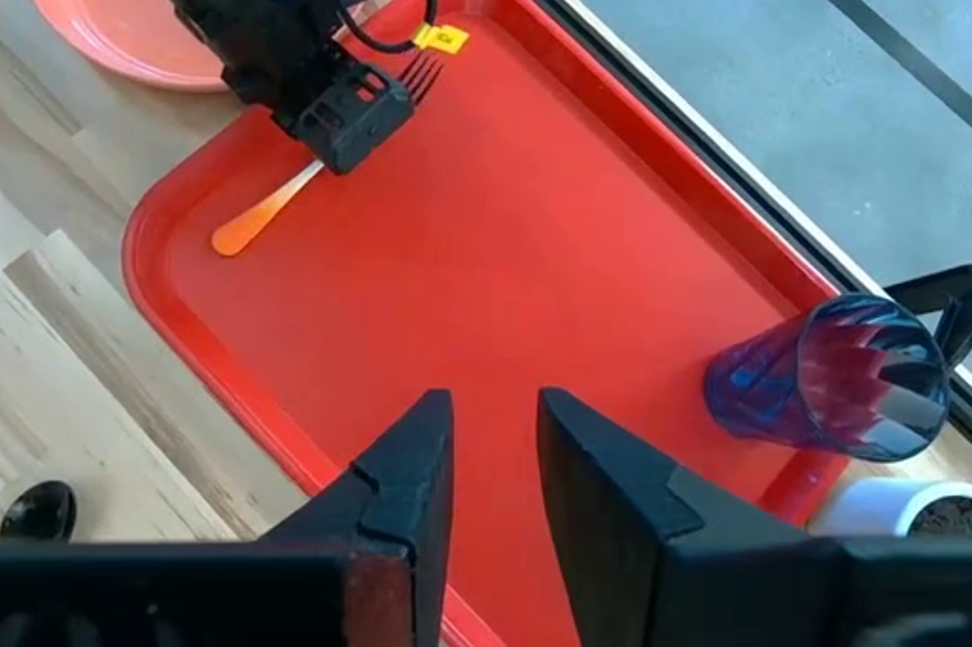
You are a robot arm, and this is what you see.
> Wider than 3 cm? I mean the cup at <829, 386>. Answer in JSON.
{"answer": true}
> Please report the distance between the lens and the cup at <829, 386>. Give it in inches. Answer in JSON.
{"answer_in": 15.1}
